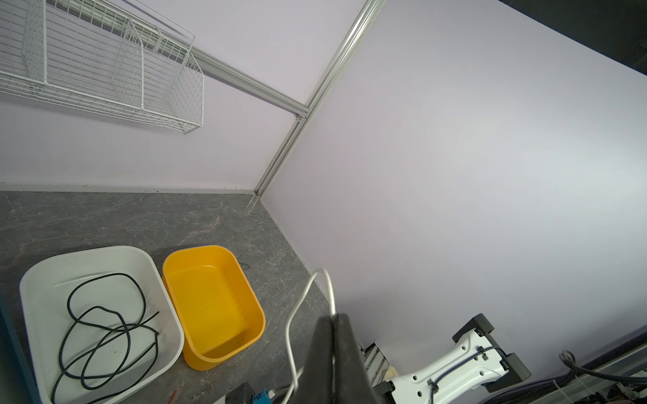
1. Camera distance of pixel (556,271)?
53.4 cm.
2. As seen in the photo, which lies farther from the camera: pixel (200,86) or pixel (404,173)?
Pixel (404,173).
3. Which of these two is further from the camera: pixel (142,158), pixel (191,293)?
Pixel (142,158).
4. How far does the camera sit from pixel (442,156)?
66.2 cm.
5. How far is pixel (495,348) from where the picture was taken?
34.9 cm.
